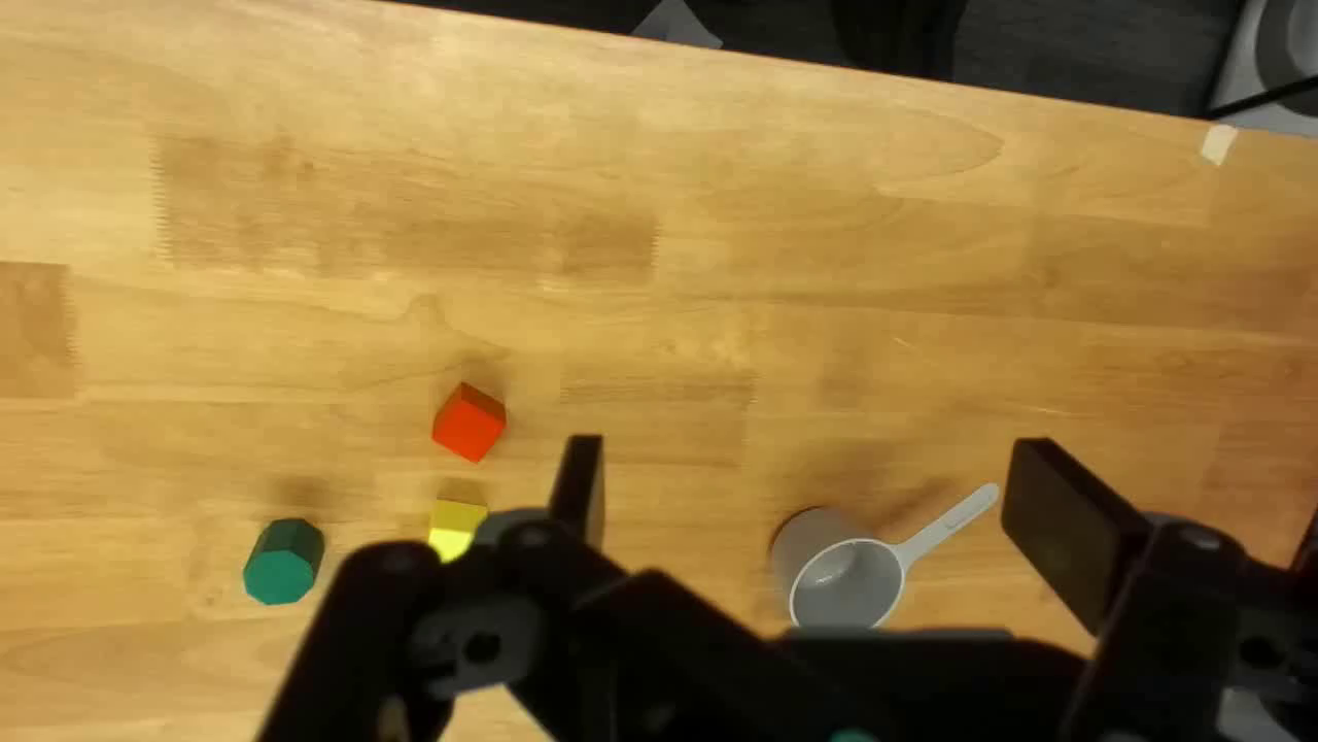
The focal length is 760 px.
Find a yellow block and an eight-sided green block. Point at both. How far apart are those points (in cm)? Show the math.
Yellow block: pixel (452, 523), depth ≈ 47.6 cm
Eight-sided green block: pixel (282, 563), depth ≈ 44.3 cm
Offset in the image plane ≈ 9.2 cm
Depth offset = 47.6 - 44.3 = 3.3 cm
Straight-line distance = √(offset in the image plane² + depth offset²) = √(9.2² + 3.3²) = 9.8 cm
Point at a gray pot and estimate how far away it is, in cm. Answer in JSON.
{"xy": [808, 541], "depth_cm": 53.1}
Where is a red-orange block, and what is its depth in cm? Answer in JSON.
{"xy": [469, 424], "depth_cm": 44.9}
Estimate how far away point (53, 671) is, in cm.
47.5
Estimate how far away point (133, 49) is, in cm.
37.2
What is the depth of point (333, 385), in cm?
45.1
